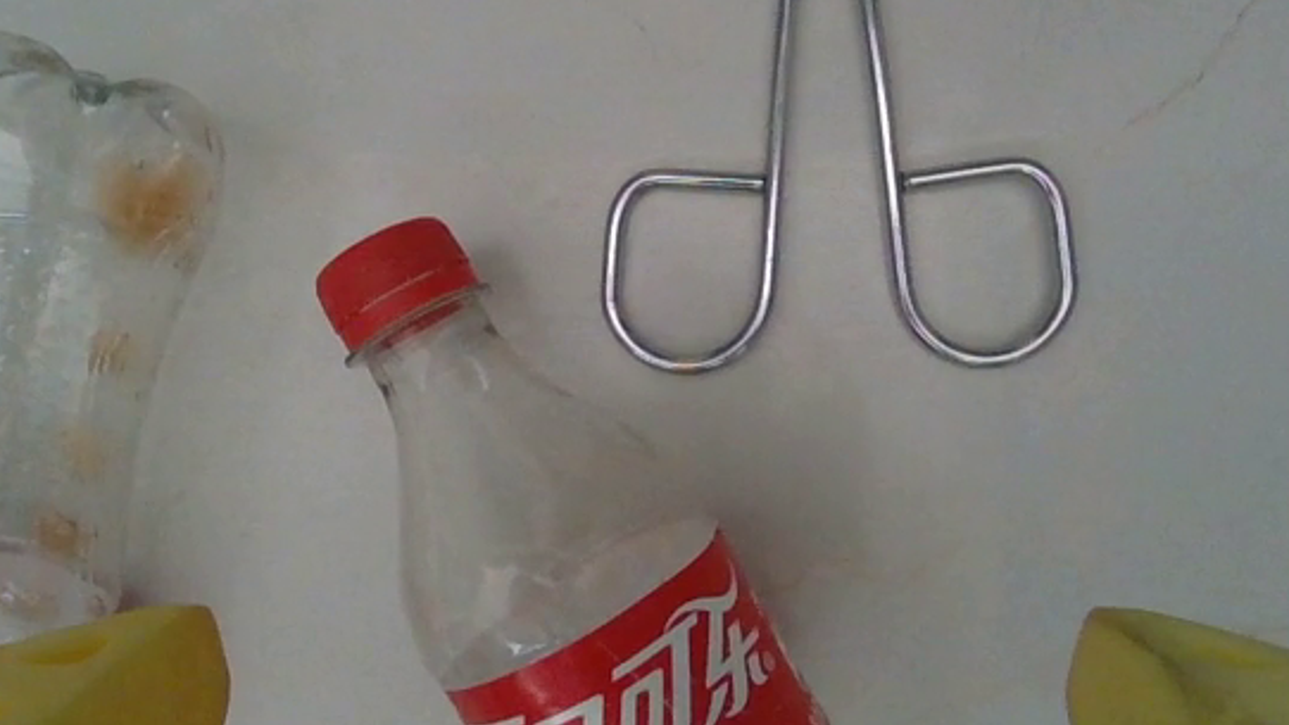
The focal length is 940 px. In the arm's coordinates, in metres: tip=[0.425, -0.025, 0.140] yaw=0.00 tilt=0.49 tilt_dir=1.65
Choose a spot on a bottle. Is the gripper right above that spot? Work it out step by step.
Bottle: pixel (600, 642)
Going straight down, the gripper lands at: (663, 513)
Offset right in the image ≈ -0.010 m
Offset up in the image ≈ -0.020 m
Image right, in the arm's axes = (cos(yaw), sin(yaw)) = (cos(0.00), sin(0.00)) = (1.000, 0.000)
Image up, in the arm's axes = (-sin(yaw), cos(yaw)) = (0.000, 1.000)
Move = offset right × image right + offset up × image up = -0.010 × (1.000, 0.000) + (-0.020) × (0.000, 1.000) = (-0.010, -0.020) m
Target = tip + move = (0.425, -0.025) + (-0.010, -0.020) = (0.415, -0.045) m
Distance to move = √((-0.010)² + (-0.020)²) = 0.022 m
Lined up (within 0.02 m)? 0.022 ≥ 0.02, so no
